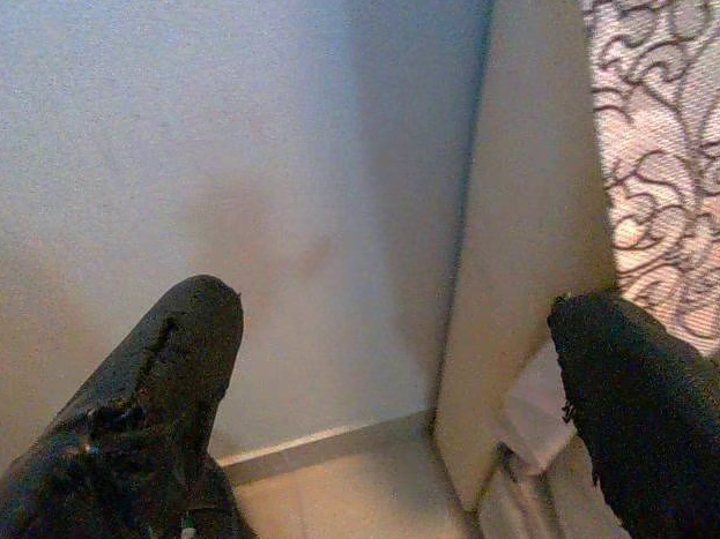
Which is at a greater distance from the camera, pixel <703, 128> or pixel <246, 91>? Tell me briefly. I think pixel <246, 91>.
Can you tell me whether pixel <109, 390> or pixel <333, 172> is closer to the camera? Tell me briefly. Going with pixel <109, 390>.
Tell me by how much pixel <257, 89> is farther from the camera than pixel <154, 513>. Tell me briefly. The gap is 9.7 in.
Find the real distance, not the image one, between pixel <703, 128> and pixel <246, 91>. Tell me briefly. Estimated: 10.1 in.
What's the depth of pixel <423, 481> in this frame? Tell me briefly. Roughly 31.7 in.
Find the real distance, not the image one, between pixel <333, 172> and pixel <257, 89>. Tell me briefly. The distance is about 3.6 in.
